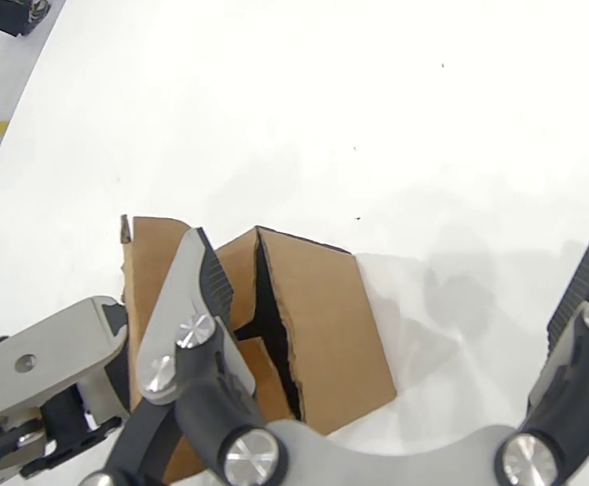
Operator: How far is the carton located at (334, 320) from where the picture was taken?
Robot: 17.1 cm
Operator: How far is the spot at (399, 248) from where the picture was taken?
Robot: 20.5 cm
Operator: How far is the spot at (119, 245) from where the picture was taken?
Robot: 35.1 cm
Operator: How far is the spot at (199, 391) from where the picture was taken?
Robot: 7.7 cm
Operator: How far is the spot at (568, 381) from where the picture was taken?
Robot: 6.3 cm
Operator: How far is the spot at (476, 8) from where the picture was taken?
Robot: 21.6 cm
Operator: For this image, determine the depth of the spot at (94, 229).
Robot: 37.9 cm
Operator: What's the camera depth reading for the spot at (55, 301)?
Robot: 38.5 cm
